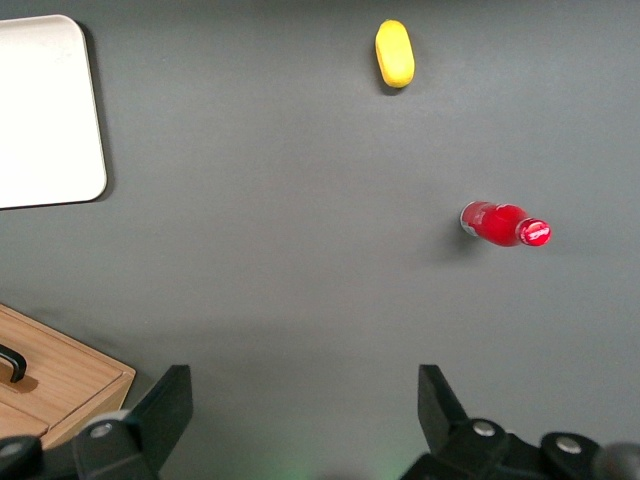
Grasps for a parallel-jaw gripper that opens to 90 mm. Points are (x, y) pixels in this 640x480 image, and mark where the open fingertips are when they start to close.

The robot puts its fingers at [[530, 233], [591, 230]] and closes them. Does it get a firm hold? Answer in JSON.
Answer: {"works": false, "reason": "finger_hits_object"}

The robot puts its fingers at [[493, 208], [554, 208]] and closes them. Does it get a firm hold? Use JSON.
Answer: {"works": false, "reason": "slips"}

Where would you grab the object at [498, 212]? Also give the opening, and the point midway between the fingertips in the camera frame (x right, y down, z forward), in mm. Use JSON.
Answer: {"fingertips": [[518, 198], [527, 263]], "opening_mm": 72, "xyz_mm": [215, -10, 416]}

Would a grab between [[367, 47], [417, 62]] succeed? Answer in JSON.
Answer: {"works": true}

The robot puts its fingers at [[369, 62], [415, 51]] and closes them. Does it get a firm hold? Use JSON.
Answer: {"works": true}

